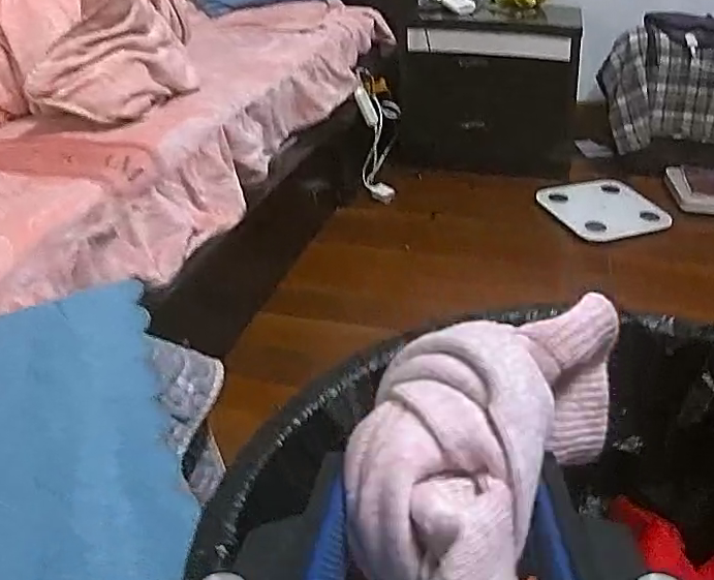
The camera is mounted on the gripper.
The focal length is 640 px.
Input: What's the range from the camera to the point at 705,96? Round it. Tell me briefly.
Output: I'd estimate 62 in.
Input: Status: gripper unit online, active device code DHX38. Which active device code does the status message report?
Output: DHX38
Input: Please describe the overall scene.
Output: The photo shows a bedroom with a wooden floor, a bed covered in pink bedding, and a dark nightstand. In the foreground, a gripper holds a bundled pale pink knitted fabric item over a black-lined container. A white scale lies on the floor, and a plaid cloth is visible in the background.
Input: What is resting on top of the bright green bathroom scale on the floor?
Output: The scale is white, and nothing is resting on it.
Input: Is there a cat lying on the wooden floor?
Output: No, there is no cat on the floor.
